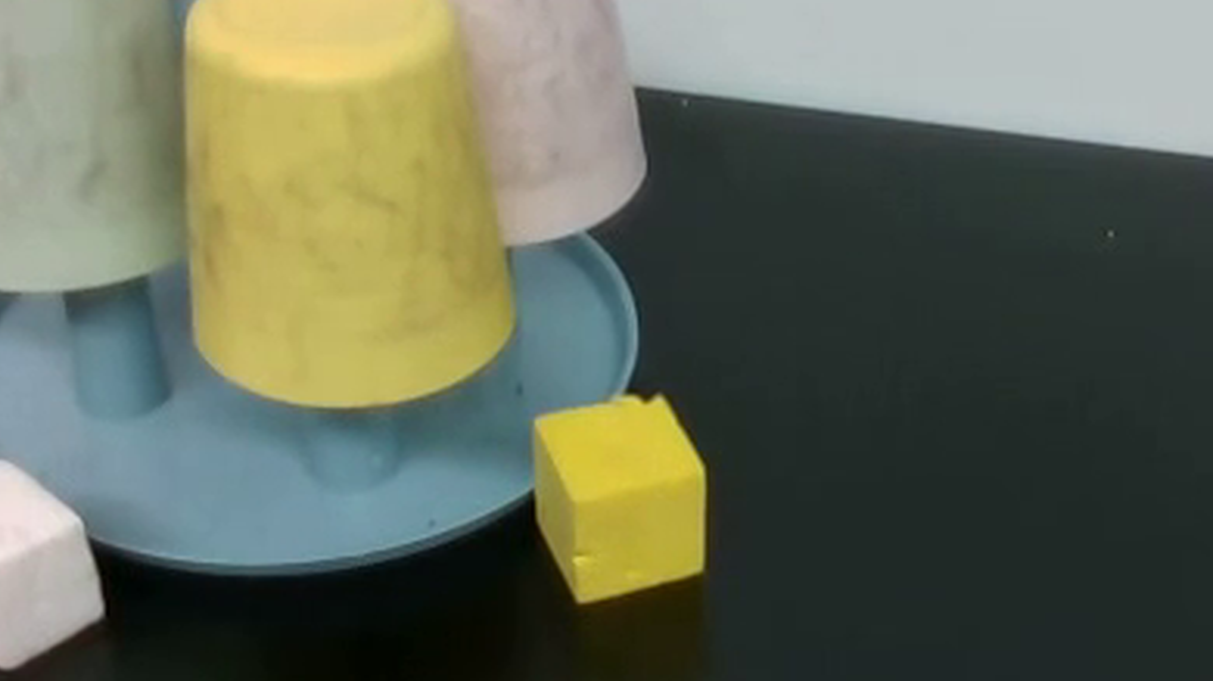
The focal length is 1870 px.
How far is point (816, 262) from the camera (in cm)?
55.6
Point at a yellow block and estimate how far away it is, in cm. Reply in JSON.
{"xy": [620, 480], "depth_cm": 43.3}
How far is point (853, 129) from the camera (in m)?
0.616
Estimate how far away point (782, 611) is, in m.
0.444
